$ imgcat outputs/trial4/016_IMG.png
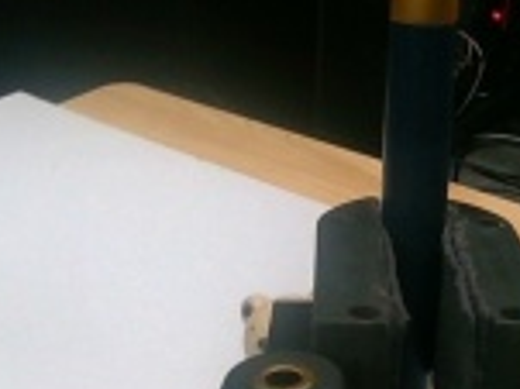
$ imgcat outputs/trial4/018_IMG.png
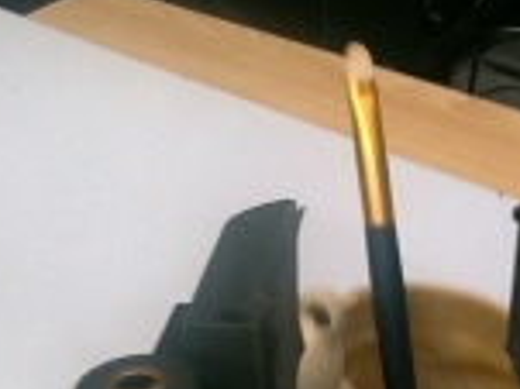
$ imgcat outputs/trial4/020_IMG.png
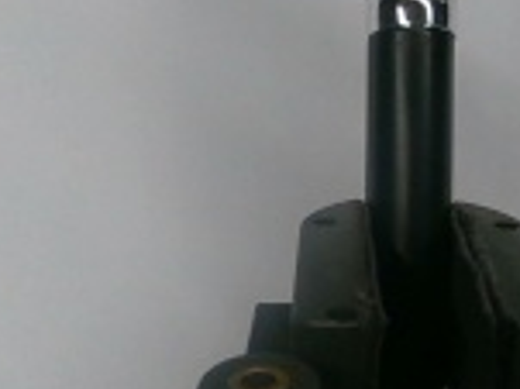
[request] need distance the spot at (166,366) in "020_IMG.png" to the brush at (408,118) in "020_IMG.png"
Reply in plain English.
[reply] The real-world distance between the spot at (166,366) in "020_IMG.png" and the brush at (408,118) in "020_IMG.png" is approximately 0.08 m.
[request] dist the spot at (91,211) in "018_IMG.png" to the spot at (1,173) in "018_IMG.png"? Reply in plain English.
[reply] A straight line from the spot at (91,211) in "018_IMG.png" to the spot at (1,173) in "018_IMG.png" would be 0.06 m long.
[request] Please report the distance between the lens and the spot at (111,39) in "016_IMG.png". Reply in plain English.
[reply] Seen from the camera, the spot at (111,39) in "016_IMG.png" lies at a depth of 1.34 m.
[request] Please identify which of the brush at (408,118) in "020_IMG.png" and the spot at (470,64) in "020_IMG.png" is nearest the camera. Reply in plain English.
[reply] The brush at (408,118) in "020_IMG.png" and the spot at (470,64) in "020_IMG.png" differ in depth, and the closer of them is the brush at (408,118) in "020_IMG.png".
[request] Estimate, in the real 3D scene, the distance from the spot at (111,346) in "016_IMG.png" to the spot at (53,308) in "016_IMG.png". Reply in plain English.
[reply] Straight-line distance, the spot at (111,346) in "016_IMG.png" to the spot at (53,308) in "016_IMG.png": 0.05 m.
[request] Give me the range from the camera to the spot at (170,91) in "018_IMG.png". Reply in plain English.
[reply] From the look of it, the spot at (170,91) in "018_IMG.png" is 0.43 m from the camera.
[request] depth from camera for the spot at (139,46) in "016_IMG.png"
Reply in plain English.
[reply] The estimated depth of the spot at (139,46) in "016_IMG.png" from the camera is 1.41 m.
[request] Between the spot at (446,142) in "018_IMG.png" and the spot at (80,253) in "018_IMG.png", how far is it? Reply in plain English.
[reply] The actual distance between the spot at (80,253) in "018_IMG.png" and the spot at (446,142) in "018_IMG.png" is close to 0.19 m.
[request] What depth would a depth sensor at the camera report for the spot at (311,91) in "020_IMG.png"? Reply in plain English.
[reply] From the look of it, the spot at (311,91) in "020_IMG.png" is 0.16 m from the camera.
